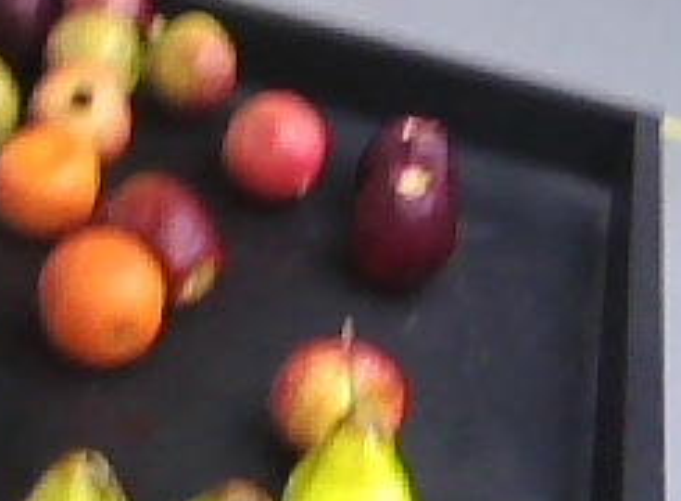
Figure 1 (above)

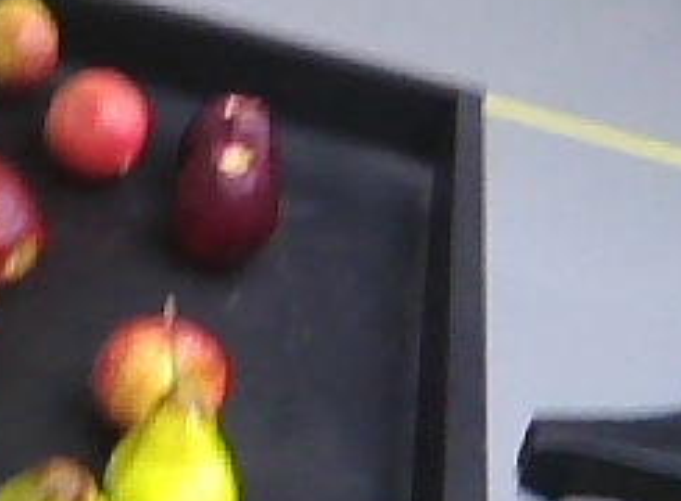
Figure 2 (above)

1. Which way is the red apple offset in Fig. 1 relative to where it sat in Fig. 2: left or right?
right
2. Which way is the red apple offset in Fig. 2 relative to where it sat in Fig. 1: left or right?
left
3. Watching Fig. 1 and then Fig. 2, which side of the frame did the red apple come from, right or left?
right
